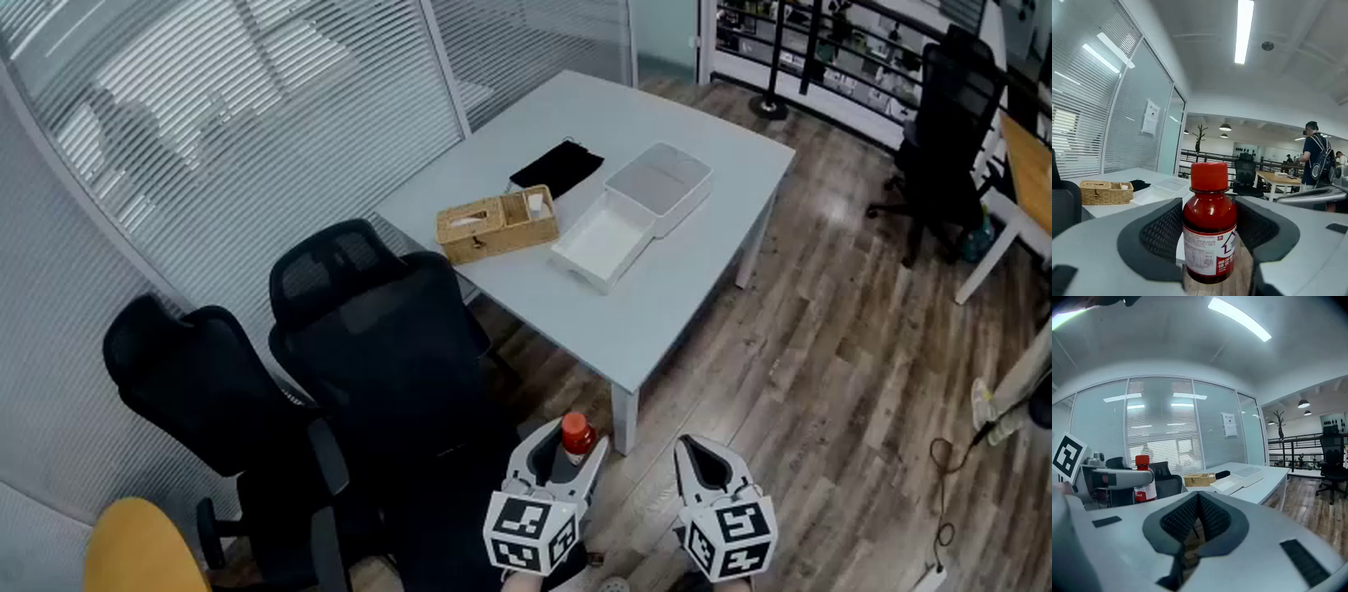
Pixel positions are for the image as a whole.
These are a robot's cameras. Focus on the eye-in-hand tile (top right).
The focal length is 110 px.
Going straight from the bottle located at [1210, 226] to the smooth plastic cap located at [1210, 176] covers 3.7 centimeters.
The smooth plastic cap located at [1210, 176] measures 2.8 centimeters across.
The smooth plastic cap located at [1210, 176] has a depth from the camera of 7.7 centimeters.
